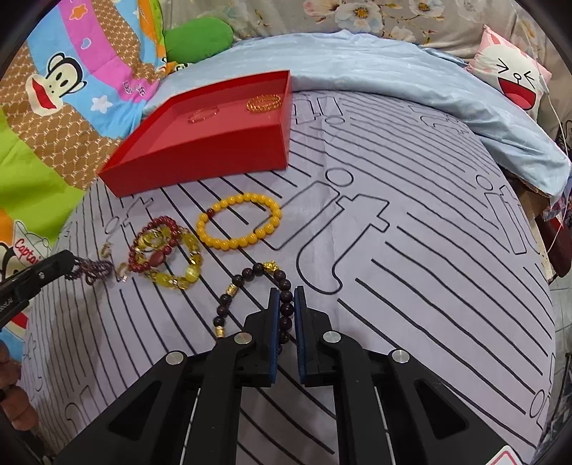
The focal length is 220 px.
Question: What is the distance between the camera and the spot at (102, 295)? A rough figure will do.
Answer: 16 centimeters

Question: From where this photo was taken, how far away is the spot at (281, 378)? A rough figure will do.
Answer: 11 centimeters

Question: The spot at (361, 243) is how far from the camera? A rough figure will do.
Answer: 15 centimeters

